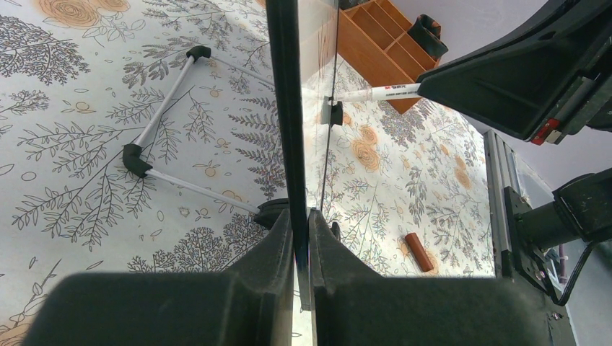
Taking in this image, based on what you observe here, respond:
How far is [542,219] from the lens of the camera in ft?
1.529

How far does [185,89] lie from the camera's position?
0.274 meters

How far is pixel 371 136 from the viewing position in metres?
0.410

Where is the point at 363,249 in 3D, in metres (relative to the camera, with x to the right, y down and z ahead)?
(0.053, 0.069, 0.293)

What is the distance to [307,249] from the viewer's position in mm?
112

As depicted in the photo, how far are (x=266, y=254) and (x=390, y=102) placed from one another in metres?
0.453

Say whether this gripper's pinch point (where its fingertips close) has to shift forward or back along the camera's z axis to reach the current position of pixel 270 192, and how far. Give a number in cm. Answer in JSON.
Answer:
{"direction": "forward", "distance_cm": 11.8}

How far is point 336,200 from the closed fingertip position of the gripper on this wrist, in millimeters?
161

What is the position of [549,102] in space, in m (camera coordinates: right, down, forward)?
(0.159, -0.049, 0.202)

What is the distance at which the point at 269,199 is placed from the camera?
263 millimetres

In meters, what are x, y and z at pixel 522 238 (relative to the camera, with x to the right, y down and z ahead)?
(0.327, 0.095, 0.467)

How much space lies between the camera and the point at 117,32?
0.265 metres

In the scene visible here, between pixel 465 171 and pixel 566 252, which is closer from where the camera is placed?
pixel 465 171

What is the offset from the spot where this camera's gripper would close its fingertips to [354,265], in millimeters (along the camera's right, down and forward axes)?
(15, 5, -67)

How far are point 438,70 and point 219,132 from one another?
182mm

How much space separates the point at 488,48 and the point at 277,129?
191 mm

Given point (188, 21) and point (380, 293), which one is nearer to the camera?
point (380, 293)

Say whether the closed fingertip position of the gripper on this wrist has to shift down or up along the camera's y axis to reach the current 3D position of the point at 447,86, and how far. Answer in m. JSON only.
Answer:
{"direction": "up", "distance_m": 0.083}

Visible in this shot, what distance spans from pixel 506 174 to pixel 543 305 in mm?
288

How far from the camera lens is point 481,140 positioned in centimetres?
65.9

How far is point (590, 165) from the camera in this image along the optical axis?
0.706 m

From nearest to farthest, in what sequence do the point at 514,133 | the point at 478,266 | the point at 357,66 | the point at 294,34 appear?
the point at 294,34 < the point at 514,133 < the point at 478,266 < the point at 357,66

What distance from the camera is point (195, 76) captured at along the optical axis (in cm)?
28.9

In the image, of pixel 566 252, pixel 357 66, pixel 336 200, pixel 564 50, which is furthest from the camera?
pixel 566 252

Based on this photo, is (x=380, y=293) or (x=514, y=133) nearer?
(x=380, y=293)

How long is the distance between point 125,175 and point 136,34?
5.87 inches

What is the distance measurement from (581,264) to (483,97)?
1.331 feet
